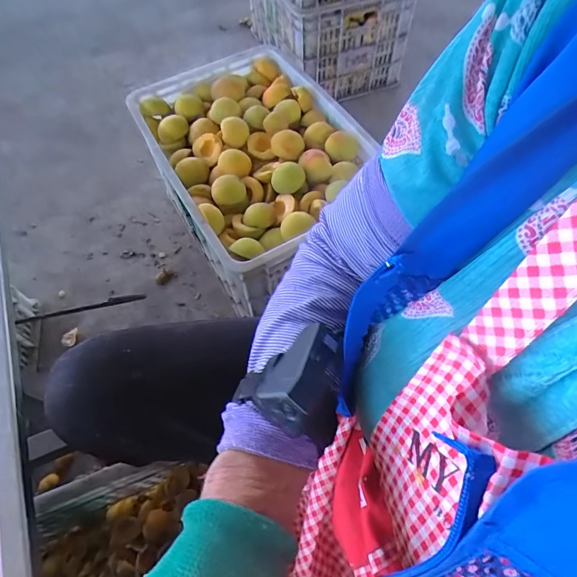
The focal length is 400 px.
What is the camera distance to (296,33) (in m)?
1.085

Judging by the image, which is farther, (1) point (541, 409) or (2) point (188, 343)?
(2) point (188, 343)

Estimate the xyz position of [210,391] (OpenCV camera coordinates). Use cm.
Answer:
(-6.6, 8.7, 34.3)

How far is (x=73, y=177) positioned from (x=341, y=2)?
88.7 cm

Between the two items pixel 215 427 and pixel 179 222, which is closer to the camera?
pixel 215 427

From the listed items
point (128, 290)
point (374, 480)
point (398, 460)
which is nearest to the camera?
point (398, 460)

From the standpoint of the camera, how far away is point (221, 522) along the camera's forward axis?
199mm

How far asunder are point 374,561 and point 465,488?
0.182 meters

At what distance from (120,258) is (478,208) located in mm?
960

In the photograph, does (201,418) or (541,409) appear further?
(201,418)

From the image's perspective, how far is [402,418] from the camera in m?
0.242

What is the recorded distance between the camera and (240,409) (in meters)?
0.250

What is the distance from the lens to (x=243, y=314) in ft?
2.738

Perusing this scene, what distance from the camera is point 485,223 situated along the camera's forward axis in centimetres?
18.7

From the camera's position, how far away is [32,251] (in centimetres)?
103.7

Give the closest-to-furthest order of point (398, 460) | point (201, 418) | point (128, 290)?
1. point (398, 460)
2. point (201, 418)
3. point (128, 290)

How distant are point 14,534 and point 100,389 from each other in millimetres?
114

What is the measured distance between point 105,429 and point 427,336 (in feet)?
0.880

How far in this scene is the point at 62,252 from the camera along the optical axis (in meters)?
1.030

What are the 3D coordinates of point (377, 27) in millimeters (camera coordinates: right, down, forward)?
(256, -748, 1155)

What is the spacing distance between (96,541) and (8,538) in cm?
36.8

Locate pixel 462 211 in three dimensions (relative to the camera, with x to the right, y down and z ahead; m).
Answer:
(0.079, -0.035, 0.182)

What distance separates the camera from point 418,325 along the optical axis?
0.242 metres
